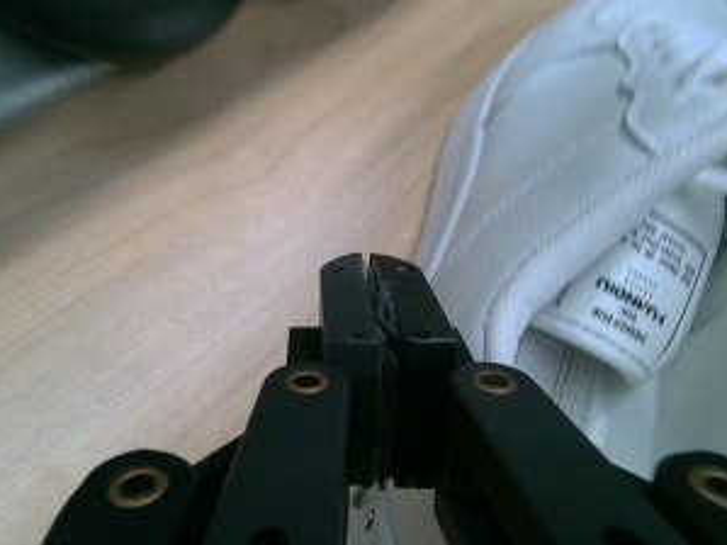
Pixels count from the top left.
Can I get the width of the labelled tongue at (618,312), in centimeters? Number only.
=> 2.8
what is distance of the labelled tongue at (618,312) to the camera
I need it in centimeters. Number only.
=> 13.0
